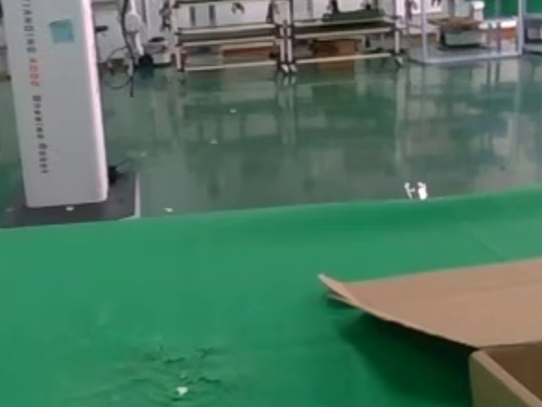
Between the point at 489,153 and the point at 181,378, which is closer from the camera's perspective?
the point at 181,378

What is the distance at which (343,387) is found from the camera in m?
0.578

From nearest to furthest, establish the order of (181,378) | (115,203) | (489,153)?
(181,378)
(115,203)
(489,153)

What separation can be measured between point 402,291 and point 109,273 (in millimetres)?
299

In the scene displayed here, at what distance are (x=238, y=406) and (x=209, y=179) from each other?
2977mm

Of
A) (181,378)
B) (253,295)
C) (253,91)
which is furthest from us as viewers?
(253,91)

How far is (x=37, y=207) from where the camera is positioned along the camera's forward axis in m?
2.998

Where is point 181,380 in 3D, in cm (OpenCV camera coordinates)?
(-7.2, 14.2, 58.2)

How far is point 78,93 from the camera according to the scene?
9.265 ft

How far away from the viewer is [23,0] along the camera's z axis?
2681 mm

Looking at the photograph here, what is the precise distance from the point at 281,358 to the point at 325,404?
70 mm

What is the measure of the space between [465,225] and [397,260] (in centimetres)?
13.2

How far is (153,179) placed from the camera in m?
3.505

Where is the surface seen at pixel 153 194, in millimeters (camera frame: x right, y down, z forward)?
(-541, -41, 3303)

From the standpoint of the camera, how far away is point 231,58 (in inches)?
235.87

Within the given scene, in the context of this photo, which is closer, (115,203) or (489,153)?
(115,203)

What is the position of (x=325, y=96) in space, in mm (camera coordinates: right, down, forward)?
(351, -724, 5006)

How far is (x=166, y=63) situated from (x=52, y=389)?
557.3cm

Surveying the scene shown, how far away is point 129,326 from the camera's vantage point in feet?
2.178

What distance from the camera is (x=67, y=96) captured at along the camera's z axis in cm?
282.3

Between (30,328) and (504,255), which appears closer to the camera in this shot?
(30,328)

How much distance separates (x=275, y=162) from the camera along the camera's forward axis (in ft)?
12.219

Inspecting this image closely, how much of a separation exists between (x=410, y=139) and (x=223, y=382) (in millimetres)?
3553
